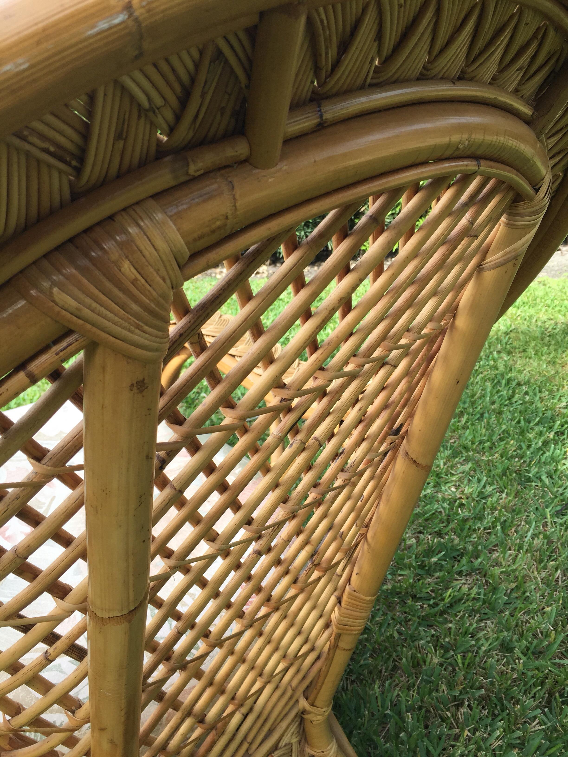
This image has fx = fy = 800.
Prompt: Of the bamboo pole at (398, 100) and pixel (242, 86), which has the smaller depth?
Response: pixel (242, 86)

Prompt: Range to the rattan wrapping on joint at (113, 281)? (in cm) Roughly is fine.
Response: 39

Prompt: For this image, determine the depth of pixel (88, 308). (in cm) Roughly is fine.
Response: 39

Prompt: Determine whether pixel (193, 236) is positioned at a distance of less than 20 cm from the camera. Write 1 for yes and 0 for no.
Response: 0

